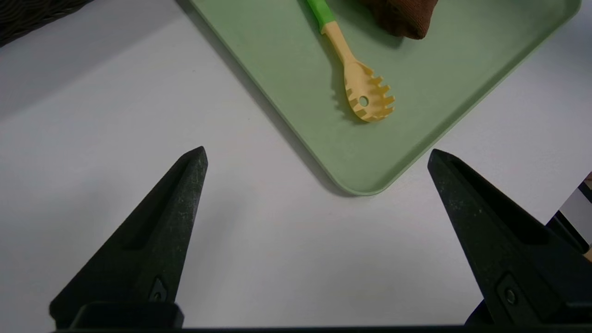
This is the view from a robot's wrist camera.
In the real scene, point <77, 123> and point <490, 292> are separated by 10.9 in, point to point.
The z-distance from the camera to point <397, 230> is 10.4 in.
Measured from the camera, point <323, 112> is 10.5 in away.
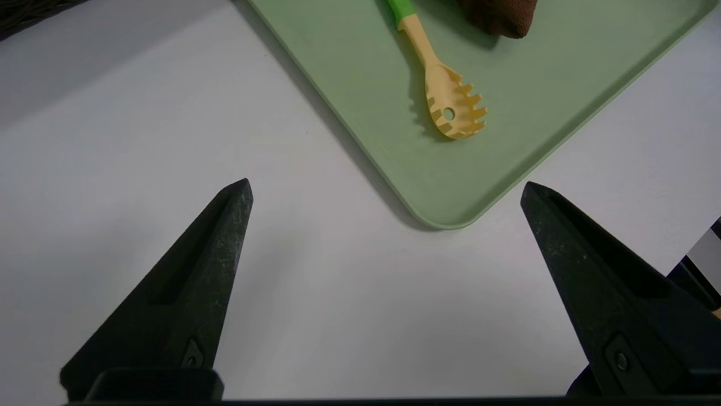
In the real scene, point <141, 391> and point <347, 114> are separated by 8.7 in, point to point.
The z-distance from the camera to point <415, 243> is 10.1 in.
Measured from the camera, point <141, 391> is 2.3 in away.
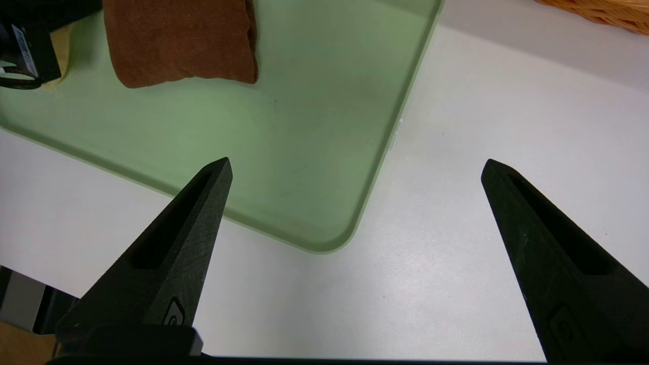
In the real scene, point <371, 167> and point <56, 172> are separated by 12.3 in, point to point.
The z-distance from the camera to point <85, 120> is 12.6 in.
Measured from the camera, point <371, 167> is 11.7 in away.
